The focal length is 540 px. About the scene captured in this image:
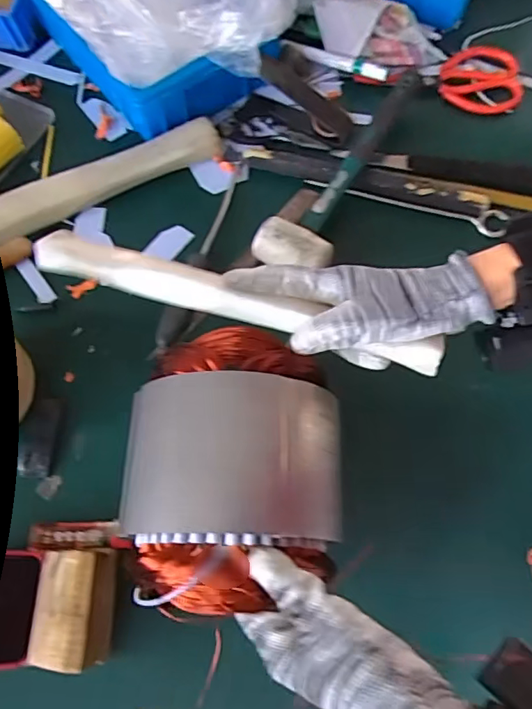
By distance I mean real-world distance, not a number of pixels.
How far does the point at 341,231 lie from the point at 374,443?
24.9 cm

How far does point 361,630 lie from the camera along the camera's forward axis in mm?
275

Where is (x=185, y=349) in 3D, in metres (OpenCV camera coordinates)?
(-0.057, -0.004, 0.382)

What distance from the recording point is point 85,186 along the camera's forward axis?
0.563 metres

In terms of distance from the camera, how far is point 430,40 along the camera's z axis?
63.9 centimetres

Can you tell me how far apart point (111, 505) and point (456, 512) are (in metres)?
0.303

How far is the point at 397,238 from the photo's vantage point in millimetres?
596

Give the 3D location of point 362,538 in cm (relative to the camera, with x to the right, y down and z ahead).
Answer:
(8.2, 15.7, 45.8)

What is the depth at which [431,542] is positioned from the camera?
46.5 cm

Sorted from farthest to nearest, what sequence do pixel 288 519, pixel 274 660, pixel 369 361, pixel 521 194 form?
pixel 521 194 > pixel 369 361 > pixel 288 519 > pixel 274 660

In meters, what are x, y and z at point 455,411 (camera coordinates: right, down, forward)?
(0.176, 0.053, 0.499)

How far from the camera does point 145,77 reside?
554 millimetres

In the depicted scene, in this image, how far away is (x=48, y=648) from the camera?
38.3 cm

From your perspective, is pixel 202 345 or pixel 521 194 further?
pixel 521 194

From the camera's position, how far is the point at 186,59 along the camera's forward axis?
21.21 inches

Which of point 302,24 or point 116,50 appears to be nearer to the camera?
point 116,50

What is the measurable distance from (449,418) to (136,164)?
0.409 m

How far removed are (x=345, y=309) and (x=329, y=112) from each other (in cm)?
35.3

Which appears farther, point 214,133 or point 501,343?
point 214,133

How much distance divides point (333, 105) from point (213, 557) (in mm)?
503

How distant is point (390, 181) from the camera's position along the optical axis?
57.6cm

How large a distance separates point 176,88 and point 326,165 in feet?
0.574

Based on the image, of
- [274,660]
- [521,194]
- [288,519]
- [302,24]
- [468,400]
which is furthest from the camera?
[302,24]
